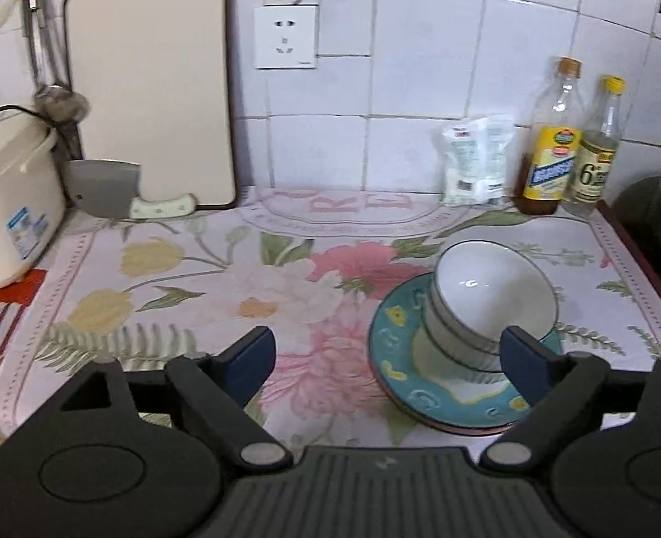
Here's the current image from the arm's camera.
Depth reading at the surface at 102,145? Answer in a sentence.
The distance from the camera to the surface at 102,145 comes out to 0.582 m.
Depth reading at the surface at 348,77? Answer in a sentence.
The distance from the camera to the surface at 348,77 comes out to 0.560 m.
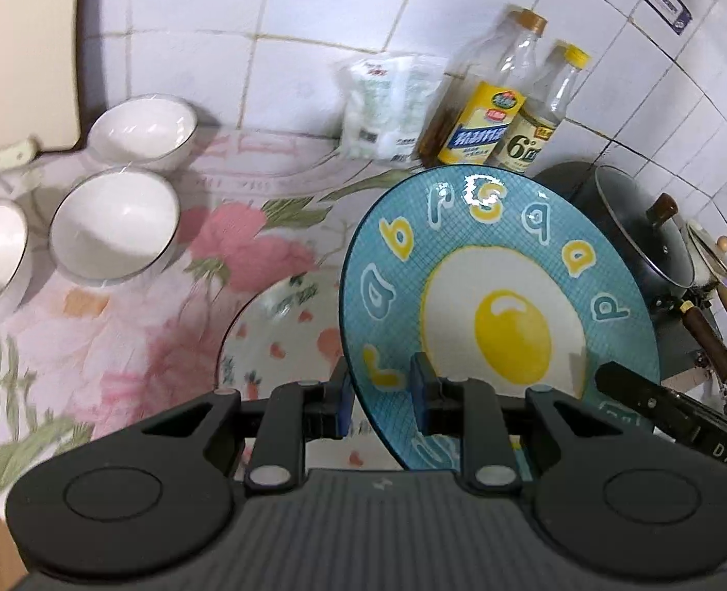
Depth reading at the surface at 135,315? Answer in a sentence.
The distance from the camera to the surface at 135,315 comes out to 0.290 m.
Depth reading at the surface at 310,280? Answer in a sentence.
The distance from the camera to the surface at 310,280 comes out to 0.316 m.
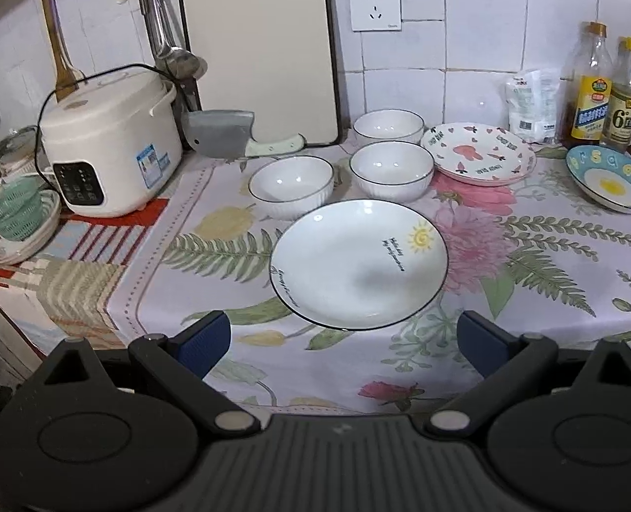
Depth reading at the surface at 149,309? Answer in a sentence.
The distance from the camera to the surface at 149,309 comes out to 0.442 m.
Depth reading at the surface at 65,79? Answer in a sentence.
The distance from the camera to the surface at 65,79 comes out to 0.649 m.
